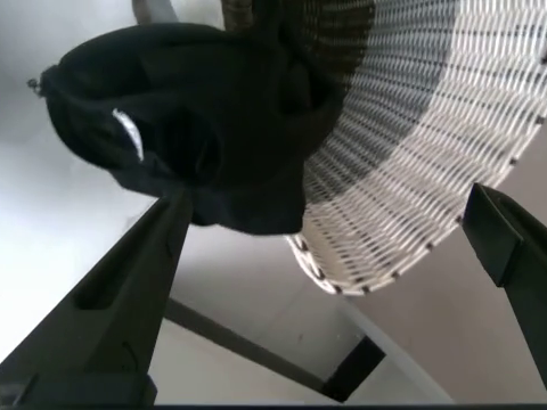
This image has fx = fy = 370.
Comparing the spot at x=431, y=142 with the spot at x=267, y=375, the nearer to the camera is the spot at x=431, y=142.
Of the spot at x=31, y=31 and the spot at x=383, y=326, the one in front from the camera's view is the spot at x=31, y=31.
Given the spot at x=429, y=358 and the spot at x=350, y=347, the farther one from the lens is the spot at x=350, y=347.
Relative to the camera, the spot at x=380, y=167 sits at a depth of 18 inches.
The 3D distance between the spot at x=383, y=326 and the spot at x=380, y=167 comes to 24 inches.
